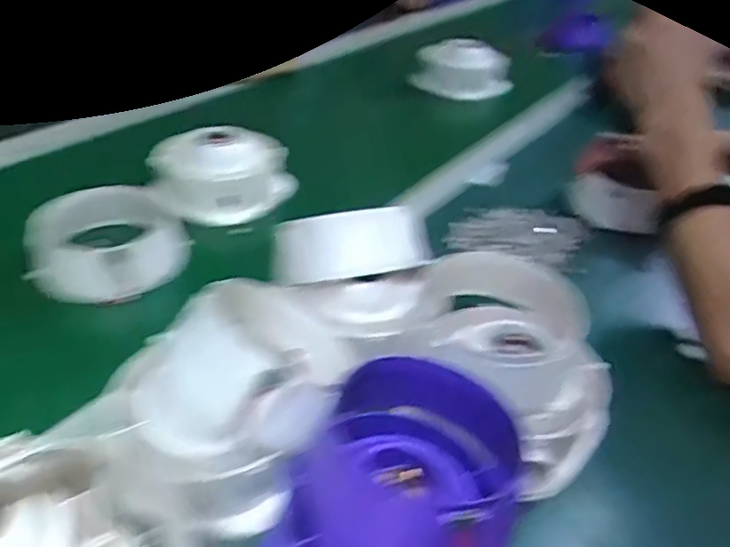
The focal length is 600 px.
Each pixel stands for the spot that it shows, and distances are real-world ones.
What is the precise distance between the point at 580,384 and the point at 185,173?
45.7 cm

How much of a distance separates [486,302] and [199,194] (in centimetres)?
34.0

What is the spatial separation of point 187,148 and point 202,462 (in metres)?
0.407

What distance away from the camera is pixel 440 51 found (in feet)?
3.262

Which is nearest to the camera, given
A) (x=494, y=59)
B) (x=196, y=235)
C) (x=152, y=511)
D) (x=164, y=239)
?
(x=152, y=511)

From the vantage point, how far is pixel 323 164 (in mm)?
1174

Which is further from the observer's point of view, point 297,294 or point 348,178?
point 348,178

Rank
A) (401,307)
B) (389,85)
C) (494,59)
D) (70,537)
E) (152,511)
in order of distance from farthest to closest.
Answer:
(389,85), (494,59), (401,307), (152,511), (70,537)

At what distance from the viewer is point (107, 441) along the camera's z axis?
0.365 metres

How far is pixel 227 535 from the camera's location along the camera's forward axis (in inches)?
14.07

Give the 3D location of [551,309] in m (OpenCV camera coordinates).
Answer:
(0.139, 0.027, 0.447)

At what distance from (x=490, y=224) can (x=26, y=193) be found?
0.575 metres

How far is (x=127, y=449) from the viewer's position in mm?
365

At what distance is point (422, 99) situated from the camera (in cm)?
111.3

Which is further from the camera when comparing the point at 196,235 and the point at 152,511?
the point at 196,235

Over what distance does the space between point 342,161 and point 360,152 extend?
0.041 m

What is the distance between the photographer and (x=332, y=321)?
457 mm

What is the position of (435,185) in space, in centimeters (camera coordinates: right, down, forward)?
(8.5, -10.6, 72.0)

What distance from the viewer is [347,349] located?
1.463 ft

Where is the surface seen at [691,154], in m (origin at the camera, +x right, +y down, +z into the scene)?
(0.293, -0.106, 0.538)

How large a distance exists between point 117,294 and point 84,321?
342 mm

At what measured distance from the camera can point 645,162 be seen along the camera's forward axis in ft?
1.993

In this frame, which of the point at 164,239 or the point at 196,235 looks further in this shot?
the point at 196,235
